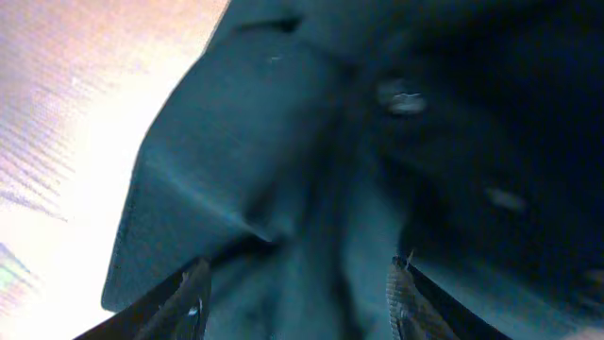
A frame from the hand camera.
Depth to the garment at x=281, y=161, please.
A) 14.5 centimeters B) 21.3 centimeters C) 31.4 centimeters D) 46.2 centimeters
A)
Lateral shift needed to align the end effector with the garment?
left: 0.9 centimeters
